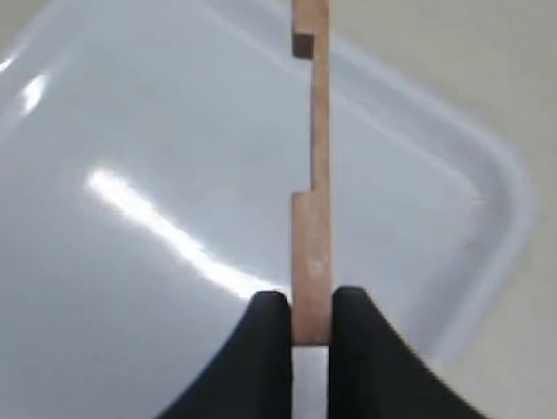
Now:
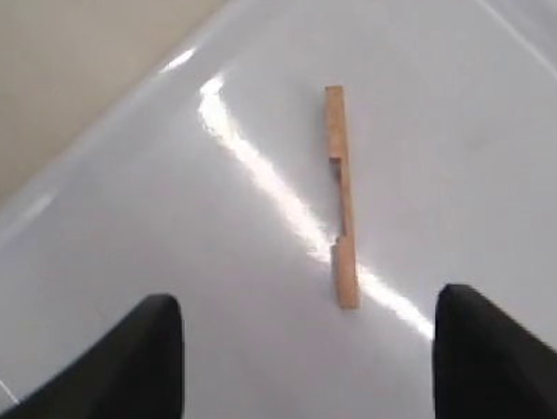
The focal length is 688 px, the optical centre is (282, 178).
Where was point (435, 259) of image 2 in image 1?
[250, 274]
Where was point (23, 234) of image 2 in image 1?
out of view
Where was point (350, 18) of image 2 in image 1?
[141, 48]
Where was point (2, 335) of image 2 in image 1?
out of view
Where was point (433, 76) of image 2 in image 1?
[229, 92]
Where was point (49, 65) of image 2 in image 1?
out of view
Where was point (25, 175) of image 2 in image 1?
out of view
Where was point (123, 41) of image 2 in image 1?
out of view
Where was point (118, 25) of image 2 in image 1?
out of view
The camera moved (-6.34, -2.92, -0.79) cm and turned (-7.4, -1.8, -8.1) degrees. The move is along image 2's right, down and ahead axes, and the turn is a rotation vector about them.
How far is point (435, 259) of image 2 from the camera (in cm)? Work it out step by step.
In image 1: (250, 274)
Lens distortion: small
Without the rotation = (250, 274) rotated by (7.4, 1.8, 8.1) degrees = (265, 181)
Parallax in x = 265 - 435 = -170 px
Pixels from centre = 265 - 282 = -17 px
Depth = (focal length * move right - pixels from centre * move ahead) / parallax = (688 * (-6.34) - (-17) * (-0.79)) / (-170) = (-4361.92 - 13.43) / (-170) = -4375.35 / (-170) = 25.7 cm
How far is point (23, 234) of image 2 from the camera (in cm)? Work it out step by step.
In image 1: out of view, so can't triangulate
Depth by eye: about 25.9 cm
